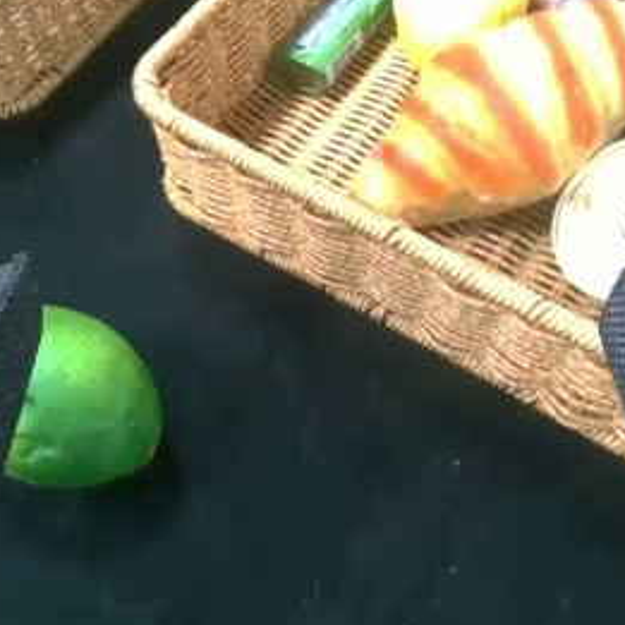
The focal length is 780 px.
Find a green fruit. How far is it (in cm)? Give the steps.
Position in the image: (89, 420)
Endpoints: (73, 486), (112, 330)
Span in pixels = √((112 - 73)² + (486 - 330)²) = 161 px
Physical span ≈ 5.7 cm
Depth = focal length · physical span / span in pixels = 780 · 5.7 / 161 = 27.6 cm
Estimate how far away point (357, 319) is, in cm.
33.5
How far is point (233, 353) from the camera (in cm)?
33.2
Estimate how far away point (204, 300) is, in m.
0.345
